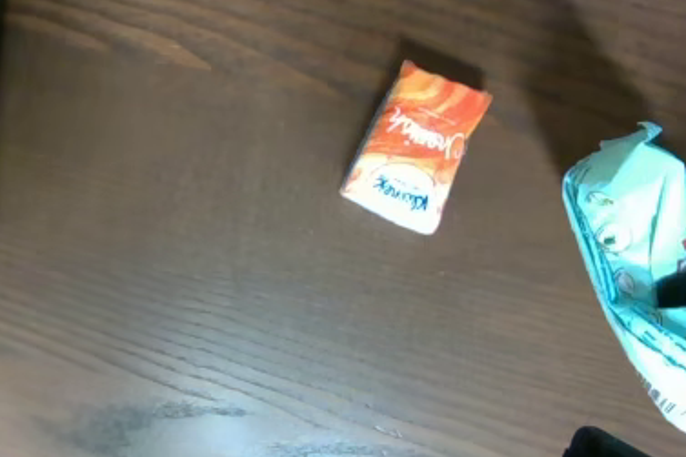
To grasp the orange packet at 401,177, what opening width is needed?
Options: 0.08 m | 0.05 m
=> 0.05 m
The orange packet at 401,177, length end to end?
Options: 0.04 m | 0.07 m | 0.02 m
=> 0.07 m
